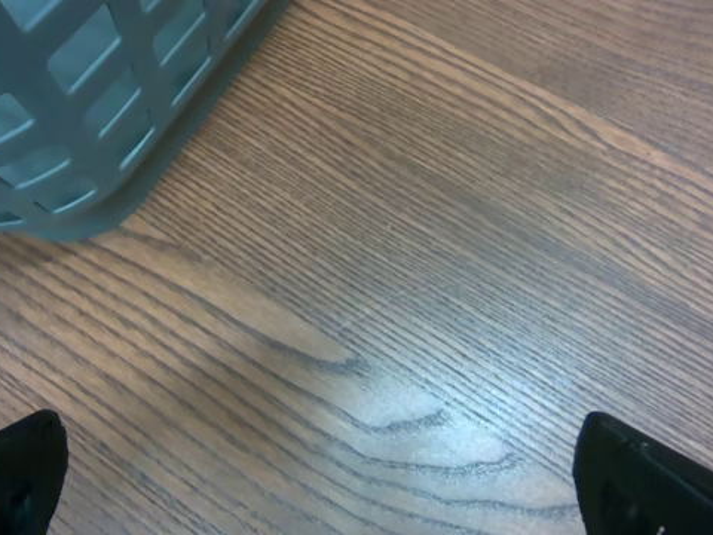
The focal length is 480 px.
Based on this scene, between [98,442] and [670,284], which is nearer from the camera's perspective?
[98,442]

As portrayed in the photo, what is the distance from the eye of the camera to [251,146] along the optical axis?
222 millimetres

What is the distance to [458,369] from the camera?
197 mm

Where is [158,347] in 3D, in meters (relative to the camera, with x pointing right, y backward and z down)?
(-0.080, -0.189, 0.032)

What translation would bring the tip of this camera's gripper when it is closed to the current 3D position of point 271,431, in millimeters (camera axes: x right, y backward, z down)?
(-24, -88, 29)

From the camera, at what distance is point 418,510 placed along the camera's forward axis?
17.9cm

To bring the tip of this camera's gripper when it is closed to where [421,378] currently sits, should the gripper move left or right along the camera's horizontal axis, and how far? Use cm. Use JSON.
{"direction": "right", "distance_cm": 3.5}

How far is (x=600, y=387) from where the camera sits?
200 mm

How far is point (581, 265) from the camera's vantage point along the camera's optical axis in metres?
0.216

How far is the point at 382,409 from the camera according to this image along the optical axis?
0.621 feet

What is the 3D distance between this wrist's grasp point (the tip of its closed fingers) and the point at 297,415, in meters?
0.095

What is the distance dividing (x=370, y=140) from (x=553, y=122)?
0.089 metres

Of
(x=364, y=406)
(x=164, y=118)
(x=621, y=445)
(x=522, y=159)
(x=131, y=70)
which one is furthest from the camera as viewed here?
(x=522, y=159)

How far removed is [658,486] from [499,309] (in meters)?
0.137

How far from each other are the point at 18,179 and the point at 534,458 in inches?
7.87

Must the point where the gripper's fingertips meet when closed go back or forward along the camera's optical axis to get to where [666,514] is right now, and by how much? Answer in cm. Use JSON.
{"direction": "back", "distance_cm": 2.5}

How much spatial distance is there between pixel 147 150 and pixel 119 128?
0.026 m

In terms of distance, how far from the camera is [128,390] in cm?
18.2

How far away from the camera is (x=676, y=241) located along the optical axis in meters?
0.224

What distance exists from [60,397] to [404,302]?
143 millimetres

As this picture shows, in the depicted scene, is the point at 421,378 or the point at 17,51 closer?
the point at 17,51

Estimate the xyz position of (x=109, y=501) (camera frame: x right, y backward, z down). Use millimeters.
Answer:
(-91, -169, 87)

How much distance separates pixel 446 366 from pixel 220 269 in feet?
0.332

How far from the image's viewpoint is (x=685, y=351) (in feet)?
0.681

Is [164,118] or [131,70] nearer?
[131,70]

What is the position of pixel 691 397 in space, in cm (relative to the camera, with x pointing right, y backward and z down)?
(13.2, -20.2, 5.2)

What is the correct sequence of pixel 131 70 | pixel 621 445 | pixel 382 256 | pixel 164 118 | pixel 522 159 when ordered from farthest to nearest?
pixel 522 159, pixel 382 256, pixel 164 118, pixel 131 70, pixel 621 445
